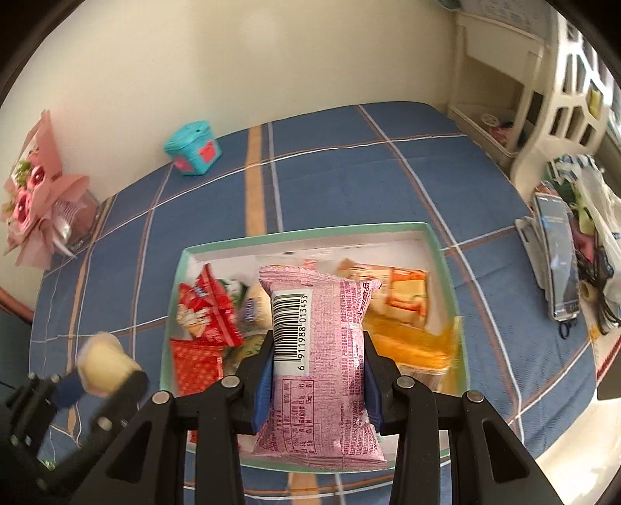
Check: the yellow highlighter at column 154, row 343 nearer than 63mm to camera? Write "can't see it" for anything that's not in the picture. can't see it
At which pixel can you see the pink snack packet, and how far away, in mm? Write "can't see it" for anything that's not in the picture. column 320, row 373, 87mm
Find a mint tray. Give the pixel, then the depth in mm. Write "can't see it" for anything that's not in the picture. column 446, row 272, 206mm
